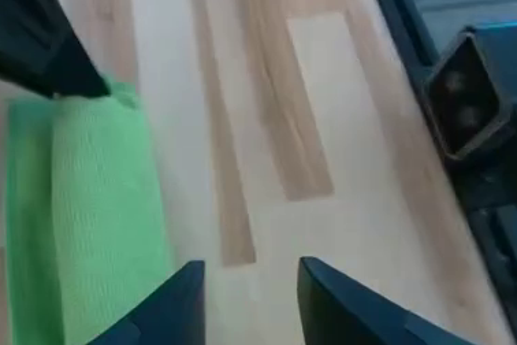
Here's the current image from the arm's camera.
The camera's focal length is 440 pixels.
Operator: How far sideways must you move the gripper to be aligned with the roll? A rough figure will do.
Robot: About 6 cm to the left, I think.
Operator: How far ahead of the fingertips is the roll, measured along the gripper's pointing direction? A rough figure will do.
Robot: About 8 cm.
